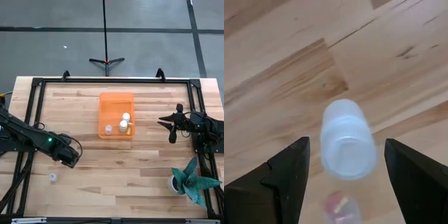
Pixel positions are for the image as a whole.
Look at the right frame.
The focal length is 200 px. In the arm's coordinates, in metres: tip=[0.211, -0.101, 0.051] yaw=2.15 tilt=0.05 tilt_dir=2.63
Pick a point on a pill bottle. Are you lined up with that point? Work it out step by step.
Pill bottle: pixel (347, 142)
Going straight down, the gripper lands at: (350, 147)
Error right in the image: about -0.002 m
Error up in the image: about 0.002 m
Image right, in the arm's axes = (cos(yaw), sin(yaw)) = (cos(2.15), sin(2.15)) = (-0.547, 0.837)
Image up, in the arm's axes = (-sin(yaw), cos(yaw)) = (-0.837, -0.547)
Move = error right * image right + error up * image up = -0.002 * (-0.547, 0.837) + 0.002 * (-0.837, -0.547) = (-0.001, -0.003) m
New position = tip + move = (0.211, -0.101) + (-0.001, -0.003) = (0.210, -0.104) m
Distance to move = sqrt((-0.001)^2 + (-0.003)^2) = 0.003 m
Lined up (within 0.02 m)? 0.003 < 0.02, so yes
